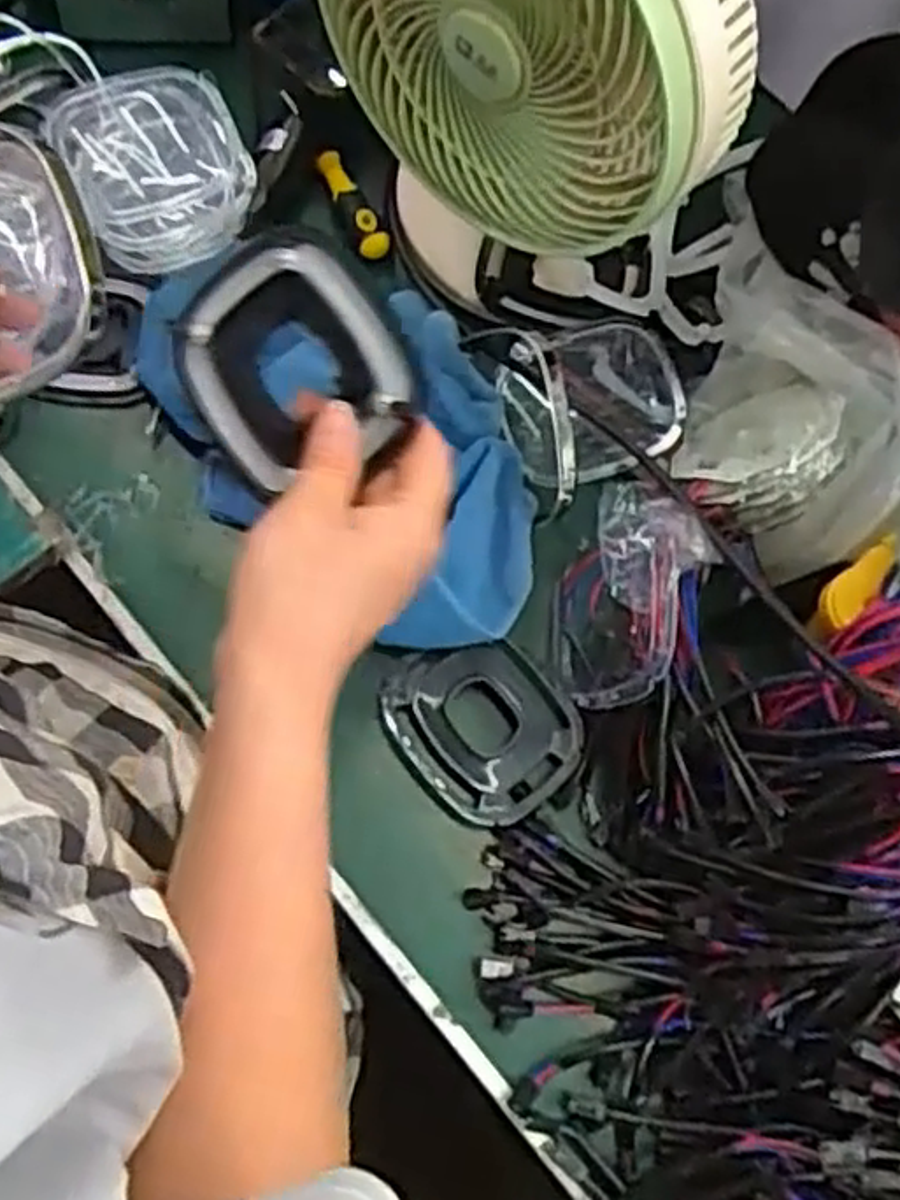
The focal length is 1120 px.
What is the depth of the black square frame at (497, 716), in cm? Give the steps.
Edge pixels: (410, 658), (544, 804)
True size ≈ 11.5 cm
Size in the image = √((544 − 410)² + (804 − 658)²) = 198 px
Distance from the camera = focal length × true size / size in the image = 1120 × 11.5 / 198 = 65.1 cm
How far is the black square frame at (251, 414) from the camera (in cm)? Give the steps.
Edge pixels: (237, 249), (371, 471)
True size ≈ 10.8 cm
Size in the image = √((371 − 237)² + (471 − 249)²) = 259 px
Distance from the camera = focal length × true size / size in the image = 1120 × 10.8 / 259 = 46.7 cm
